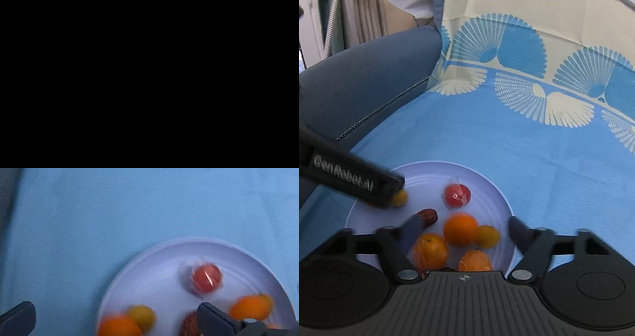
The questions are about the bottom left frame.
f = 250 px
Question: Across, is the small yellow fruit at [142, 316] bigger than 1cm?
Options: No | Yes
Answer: Yes

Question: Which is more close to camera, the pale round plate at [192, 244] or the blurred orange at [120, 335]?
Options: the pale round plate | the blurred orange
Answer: the blurred orange

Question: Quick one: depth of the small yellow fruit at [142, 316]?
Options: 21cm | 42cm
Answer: 21cm

